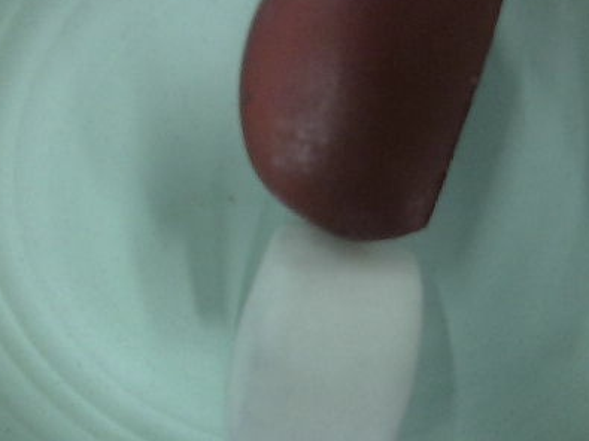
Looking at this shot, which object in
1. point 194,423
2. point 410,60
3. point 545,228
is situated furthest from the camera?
point 194,423

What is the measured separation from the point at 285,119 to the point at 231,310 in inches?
2.02

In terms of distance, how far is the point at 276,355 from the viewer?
0.491ft

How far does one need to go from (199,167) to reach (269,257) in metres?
0.03

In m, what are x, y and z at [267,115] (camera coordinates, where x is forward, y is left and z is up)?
(0.141, 0.005, 0.021)

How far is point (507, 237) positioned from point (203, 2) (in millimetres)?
83

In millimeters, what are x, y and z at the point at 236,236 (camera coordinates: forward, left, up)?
(156, 13, -4)

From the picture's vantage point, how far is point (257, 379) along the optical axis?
0.499ft

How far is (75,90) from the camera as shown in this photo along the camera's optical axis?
5.71 inches

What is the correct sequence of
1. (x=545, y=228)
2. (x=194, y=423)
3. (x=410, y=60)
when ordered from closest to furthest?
(x=410, y=60), (x=545, y=228), (x=194, y=423)

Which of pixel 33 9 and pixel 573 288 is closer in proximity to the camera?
pixel 33 9

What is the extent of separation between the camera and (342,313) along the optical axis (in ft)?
0.49

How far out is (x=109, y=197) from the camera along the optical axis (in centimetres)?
15.5

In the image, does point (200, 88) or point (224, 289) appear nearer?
point (200, 88)

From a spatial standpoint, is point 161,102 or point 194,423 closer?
point 161,102

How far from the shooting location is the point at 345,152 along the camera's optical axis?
0.14 m

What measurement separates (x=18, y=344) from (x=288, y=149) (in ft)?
0.26

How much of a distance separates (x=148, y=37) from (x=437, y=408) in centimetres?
11.2

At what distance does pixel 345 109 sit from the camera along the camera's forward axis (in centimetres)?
13.7

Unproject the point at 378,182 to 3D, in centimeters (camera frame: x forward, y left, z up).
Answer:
(14.3, -1.7, 0.8)

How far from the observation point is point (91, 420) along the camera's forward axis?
17.2 centimetres

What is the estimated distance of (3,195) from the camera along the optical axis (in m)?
0.15

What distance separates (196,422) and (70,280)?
0.05m
